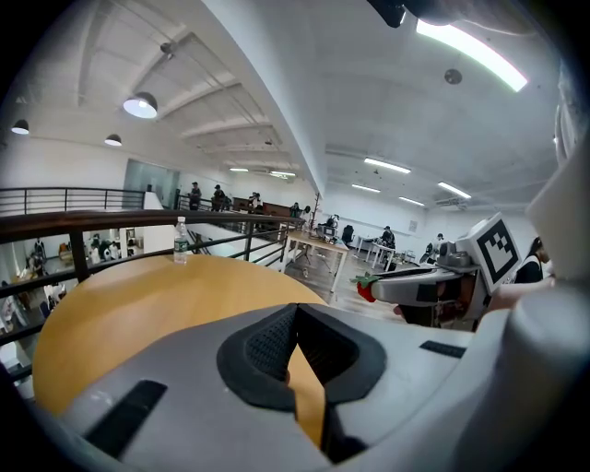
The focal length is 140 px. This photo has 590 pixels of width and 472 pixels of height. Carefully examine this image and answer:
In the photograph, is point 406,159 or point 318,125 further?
point 406,159

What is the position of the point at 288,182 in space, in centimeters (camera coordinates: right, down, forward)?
(-32.8, -221.3, 565.3)

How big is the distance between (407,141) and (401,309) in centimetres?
437.5

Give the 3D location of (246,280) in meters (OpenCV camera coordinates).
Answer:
(-0.231, 0.213, 0.615)

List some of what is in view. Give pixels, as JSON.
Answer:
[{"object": "long white ceiling strip", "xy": [469, 56]}]

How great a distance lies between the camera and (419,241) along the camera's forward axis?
5326mm

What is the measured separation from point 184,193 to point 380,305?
24.672 feet

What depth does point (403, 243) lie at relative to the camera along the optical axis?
5.50 m

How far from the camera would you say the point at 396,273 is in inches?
7.41

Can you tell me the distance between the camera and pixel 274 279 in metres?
0.69

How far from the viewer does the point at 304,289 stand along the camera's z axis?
0.67 metres

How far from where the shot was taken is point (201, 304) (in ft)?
1.26

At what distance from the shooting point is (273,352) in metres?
0.07

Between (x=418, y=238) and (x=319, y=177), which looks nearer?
(x=319, y=177)

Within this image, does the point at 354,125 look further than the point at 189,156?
No

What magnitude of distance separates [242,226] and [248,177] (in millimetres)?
2645

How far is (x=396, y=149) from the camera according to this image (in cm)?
306.6

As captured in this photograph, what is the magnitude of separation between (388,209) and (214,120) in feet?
24.90
